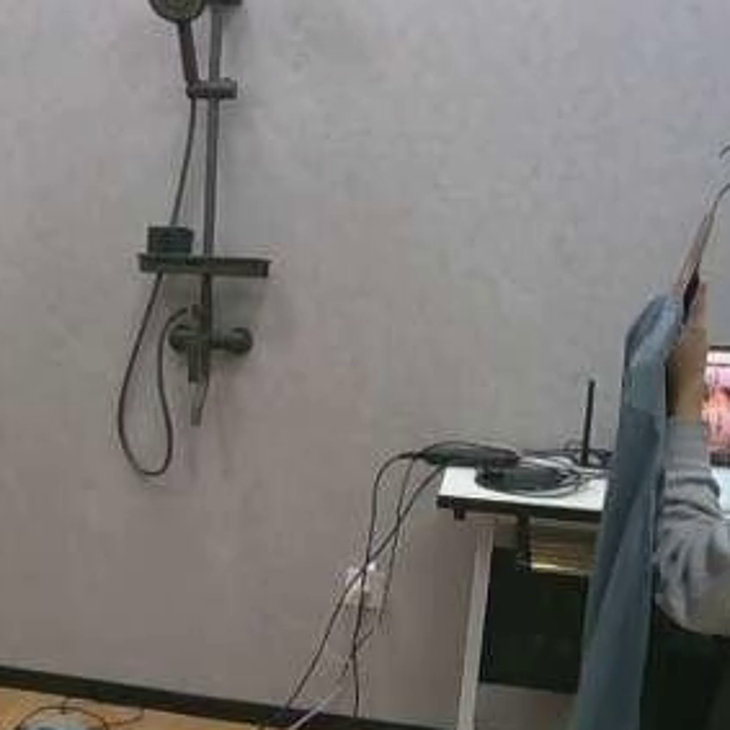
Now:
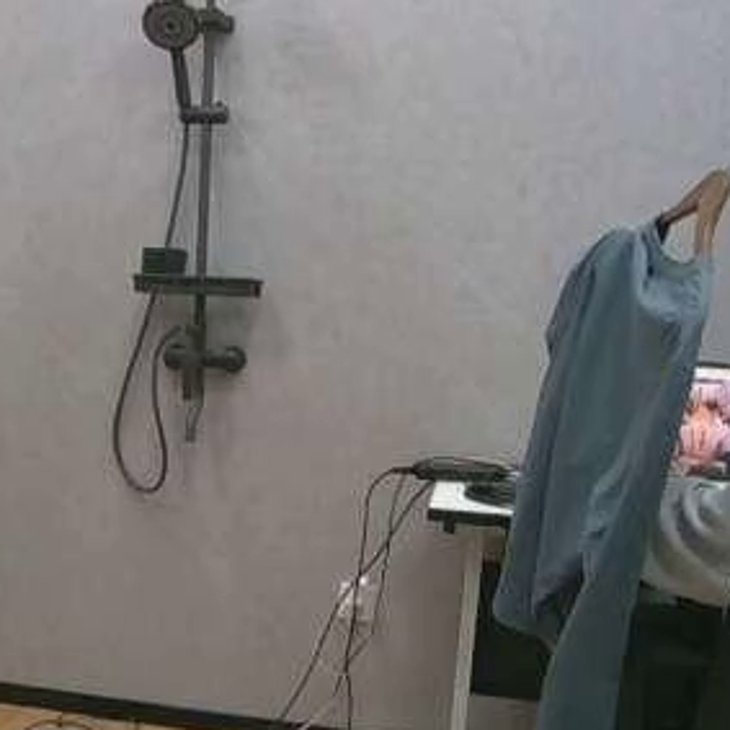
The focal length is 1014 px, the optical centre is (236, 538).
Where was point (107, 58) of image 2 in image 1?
[111, 31]
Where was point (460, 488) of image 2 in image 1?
[471, 474]
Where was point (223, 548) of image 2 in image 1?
[228, 532]
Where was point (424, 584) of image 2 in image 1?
[432, 570]
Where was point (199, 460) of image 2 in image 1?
[205, 443]
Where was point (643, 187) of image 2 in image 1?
[662, 165]
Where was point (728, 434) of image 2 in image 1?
out of view
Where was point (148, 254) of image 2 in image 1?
[153, 233]
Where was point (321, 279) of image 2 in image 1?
[329, 259]
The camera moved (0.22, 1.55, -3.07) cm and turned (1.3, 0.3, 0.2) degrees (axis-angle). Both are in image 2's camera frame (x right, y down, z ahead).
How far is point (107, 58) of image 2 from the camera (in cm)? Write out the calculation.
Same point in image 1: (111, 31)
Lens distortion: small
Without the rotation = (111, 31) rotated by (-1.3, -0.3, -0.2) degrees = (105, 60)
Disparity in x = 105 - 107 = -2 px, too small to triangulate
Depth by eye ≈ 228.7 cm
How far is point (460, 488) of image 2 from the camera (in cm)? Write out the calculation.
Same point in image 1: (471, 474)
Lens distortion: small
Without the rotation = (471, 474) rotated by (-1.3, -0.3, -0.2) degrees = (465, 496)
Disparity in y = 496 - 488 = 8 px, too small to triangulate
Depth by eye ≈ 196.1 cm
